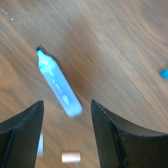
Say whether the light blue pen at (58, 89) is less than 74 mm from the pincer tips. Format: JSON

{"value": true}

